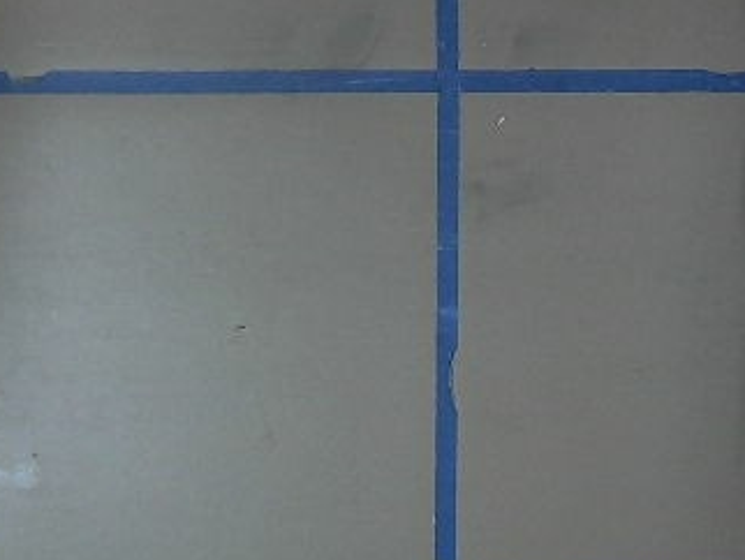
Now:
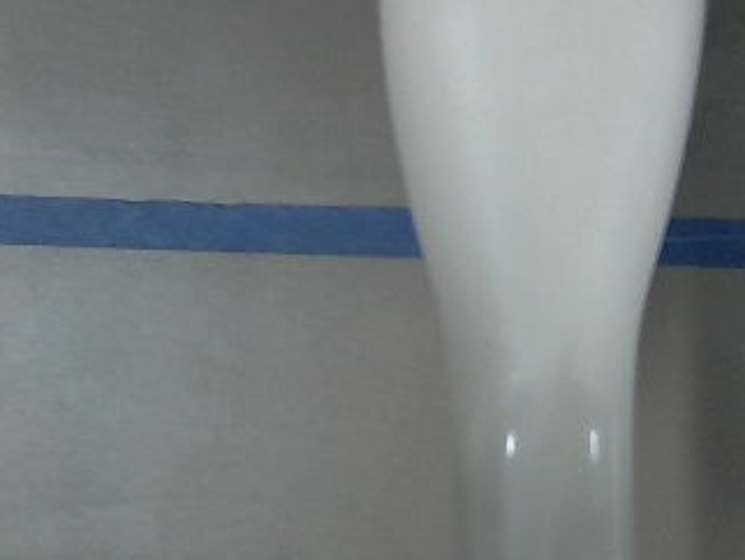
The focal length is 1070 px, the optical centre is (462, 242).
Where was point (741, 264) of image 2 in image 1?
[409, 91]
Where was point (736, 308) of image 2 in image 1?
[409, 112]
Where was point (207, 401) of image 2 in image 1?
[170, 167]
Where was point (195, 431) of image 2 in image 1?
[165, 183]
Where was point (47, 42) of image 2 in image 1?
[100, 2]
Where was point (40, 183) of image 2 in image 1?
[95, 65]
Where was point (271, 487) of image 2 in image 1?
[201, 210]
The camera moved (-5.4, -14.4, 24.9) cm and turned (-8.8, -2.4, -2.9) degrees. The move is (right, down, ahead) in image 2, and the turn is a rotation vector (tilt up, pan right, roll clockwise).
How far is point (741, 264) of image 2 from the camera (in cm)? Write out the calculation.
Same point in image 1: (409, 91)
Lens distortion: small
Corrected for the turn = (409, 91) rotated by (8.8, 2.4, 2.9) degrees = (465, -83)
Parallax in y = -83 - 264 = -347 px
Pixels from centre = -83 - 242 = -325 px
Depth = (focal length * move down - pixels from centre * move ahead) / parallax = (1070 * (-14.4) - (-325) * 24.9) / (-347) = (-15408 - (-8092.5)) / (-347) = -7315.5 / (-347) = 21.1 cm
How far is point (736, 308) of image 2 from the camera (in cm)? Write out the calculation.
Same point in image 1: (409, 112)
Lens distortion: small
Corrected for the turn = (409, 112) rotated by (8.8, 2.4, 2.9) degrees = (464, -61)
Parallax in y = -61 - 308 = -369 px
Pixels from centre = -61 - 242 = -303 px
Depth = (focal length * move down - pixels from centre * move ahead) / parallax = (1070 * (-14.4) - (-303) * 24.9) / (-369) = (-15408 - (-7544.7)) / (-369) = -7863.3 / (-369) = 21.3 cm
